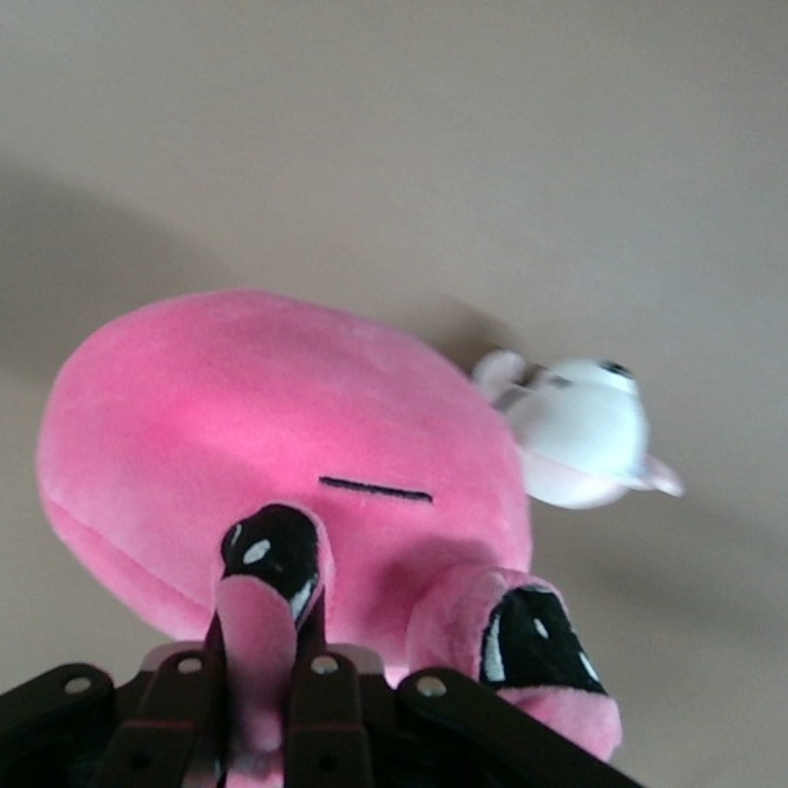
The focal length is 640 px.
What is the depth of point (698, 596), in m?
0.703
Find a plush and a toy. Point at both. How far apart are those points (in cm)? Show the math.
Plush: at (253, 452), depth ≈ 18.0 cm
Toy: at (578, 419), depth ≈ 43.3 cm
Difference across the image ≈ 19.9 cm
Depth difference = 43.3 - 18.0 = 25.3 cm
Total distance = √(difference across the image² + depth difference²) = √(19.9² + 25.3²) = 32.2 cm
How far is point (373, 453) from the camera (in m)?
0.182
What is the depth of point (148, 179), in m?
0.488
